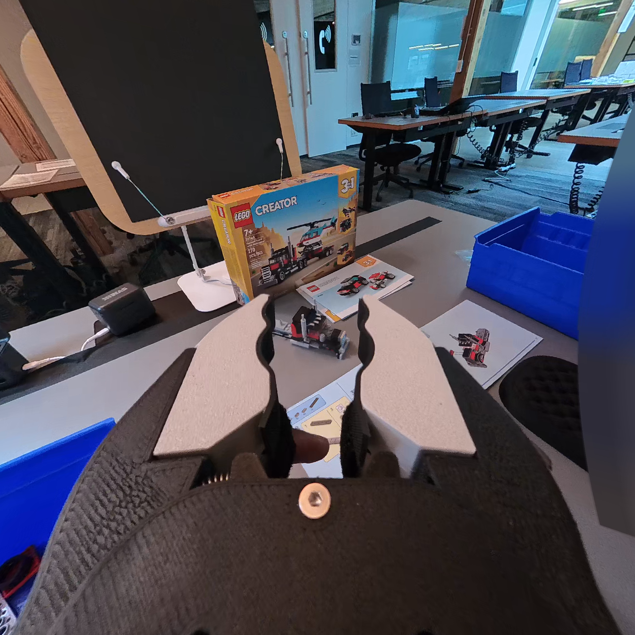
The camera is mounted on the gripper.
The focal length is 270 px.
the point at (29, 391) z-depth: 0.4 m.
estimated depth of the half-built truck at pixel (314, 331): 0.4 m.
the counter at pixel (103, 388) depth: 0.4 m.
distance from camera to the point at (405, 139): 2.2 m.
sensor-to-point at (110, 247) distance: 2.2 m.
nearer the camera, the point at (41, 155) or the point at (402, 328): The point at (402, 328).
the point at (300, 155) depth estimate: 4.7 m.
